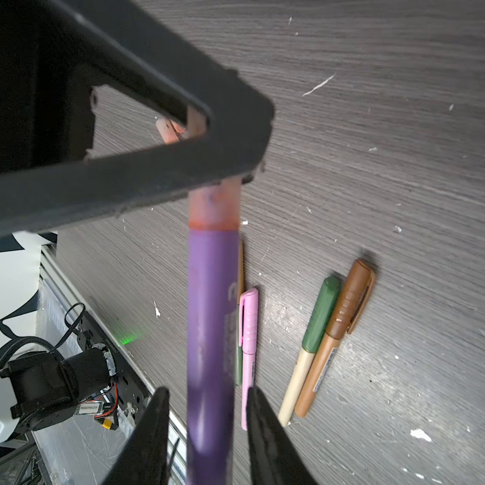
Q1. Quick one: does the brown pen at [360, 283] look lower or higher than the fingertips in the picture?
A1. higher

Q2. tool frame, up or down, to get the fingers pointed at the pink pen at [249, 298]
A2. down

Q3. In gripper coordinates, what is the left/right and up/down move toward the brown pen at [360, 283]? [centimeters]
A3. right 10 centimeters, then down 2 centimeters

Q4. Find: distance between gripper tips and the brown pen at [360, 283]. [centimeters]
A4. 14 centimeters

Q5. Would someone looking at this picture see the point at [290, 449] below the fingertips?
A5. yes

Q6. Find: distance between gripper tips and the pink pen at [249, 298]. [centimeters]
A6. 16 centimeters

